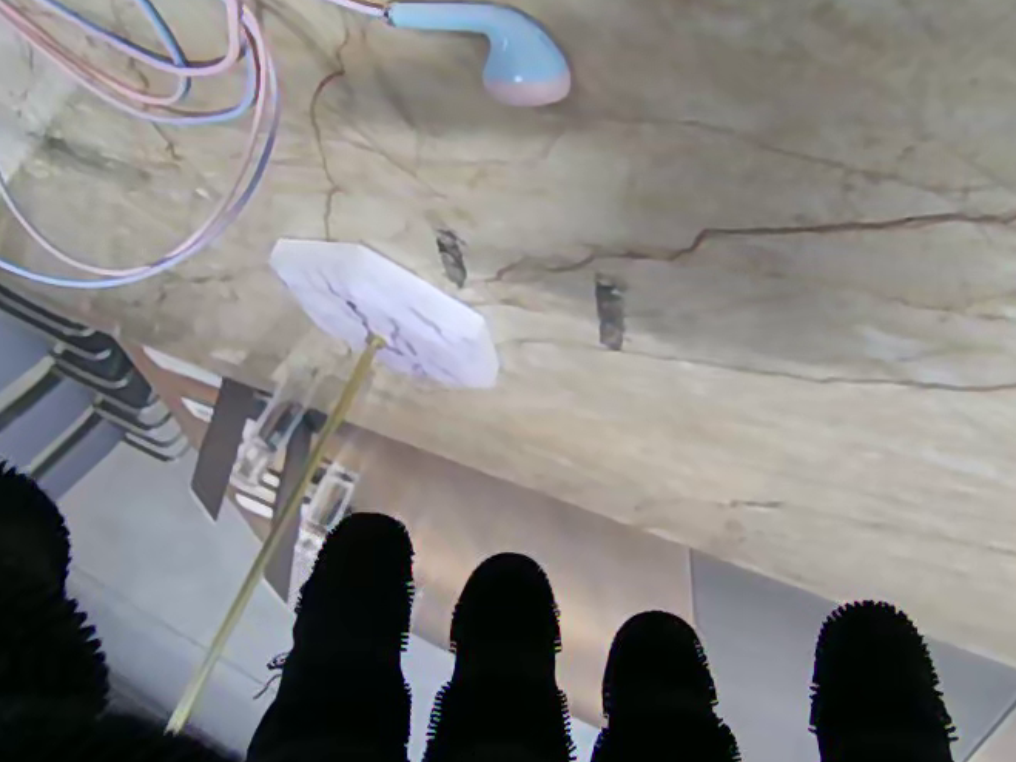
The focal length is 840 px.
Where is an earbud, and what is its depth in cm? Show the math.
Pixel: (528, 73)
Edge pixels: (434, 1), (566, 95)
Size in the image = sqrt((566 - 434)^2 + (95 - 1)^2) = 162 px
Physical size ≈ 3.0 cm
Distance = focal length * physical size / size in the image = 840 * 3.0 / 162 = 15.6 cm
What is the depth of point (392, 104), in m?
0.198
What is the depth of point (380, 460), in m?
0.700
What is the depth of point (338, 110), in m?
0.213
